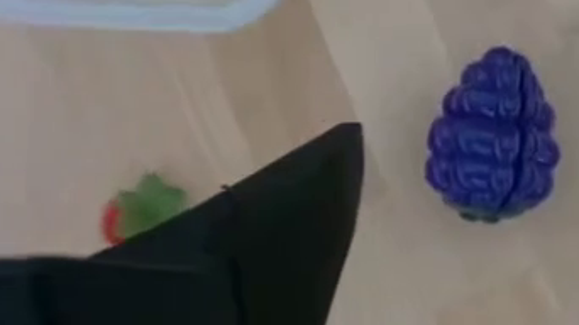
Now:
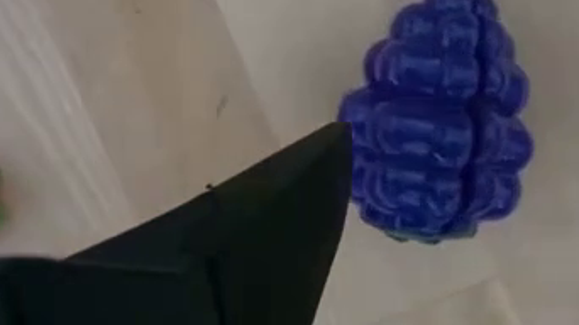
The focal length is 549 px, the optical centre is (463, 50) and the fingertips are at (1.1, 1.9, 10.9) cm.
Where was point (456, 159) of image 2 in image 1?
[509, 155]
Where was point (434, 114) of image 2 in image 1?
[493, 127]
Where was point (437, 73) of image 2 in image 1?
[495, 102]
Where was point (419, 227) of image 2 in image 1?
[486, 202]
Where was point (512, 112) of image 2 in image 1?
[544, 129]
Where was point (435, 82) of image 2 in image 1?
[494, 107]
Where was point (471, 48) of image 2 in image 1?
[516, 87]
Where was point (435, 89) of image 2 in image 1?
[494, 112]
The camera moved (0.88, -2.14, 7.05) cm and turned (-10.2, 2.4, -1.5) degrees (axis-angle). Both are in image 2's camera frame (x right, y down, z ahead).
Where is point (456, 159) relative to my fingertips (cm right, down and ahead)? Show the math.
In image 1: (509, 155)
Lens distortion: small
With the camera's turn undone = (509, 155) rotated by (10.2, -2.4, 1.5) degrees = (484, 57)
Parallax in y = 57 - 159 = -102 px
Pixels from centre = 57 - 50 = 7 px
Depth = (focal length × move down - pixels from centre × move ahead) / parallax = (549 × (-2.14) - 7 × 7.05) / (-102) = (-1174.86 - 49.35) / (-102) = -1224.21 / (-102) = 12.0 cm
Right of the camera = (x - centre x) × depth / focal length = (456 - 463) × 12.0 / 549 = -0.2 cm
Down from the camera = (y - centre y) × depth / focal length = (159 - 50) × 12.0 / 549 = 2.4 cm
Offset = (right, down, depth) - fingertips = (-0.2, 2.4, 12.0) - (1.1, 1.9, 10.9) = (-1.3, 0.5, 1.1) cm
Would closing now pinch that exact spot? maybe
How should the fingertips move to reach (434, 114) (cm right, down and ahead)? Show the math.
In image 1: (493, 127)
Lens distortion: small
With the camera's turn undone = (493, 127) rotated by (10.2, -2.4, 1.5) degrees = (469, 29)
Parallax in y = 29 - 114 = -85 px
Pixels from centre = 29 - 50 = -21 px
Depth = (focal length × move down - pixels from centre × move ahead) / parallax = (549 × (-2.14) - (-21) × 7.05) / (-85) = (-1174.86 - (-148.05)) / (-85) = -1026.81 / (-85) = 12.1 cm
Right of the camera = (x - centre x) × depth / focal length = (434 - 463) × 12.1 / 549 = -0.6 cm
Down from the camera = (y - centre y) × depth / focal length = (114 - 50) × 12.1 / 549 = 1.4 cm
Offset = (right, down, depth) - fingertips = (-0.6, 1.4, 12.1) - (1.1, 1.9, 10.9) = (-1.7, -0.5, 1.2) cm
Would closing now pinch that exact spot? maybe
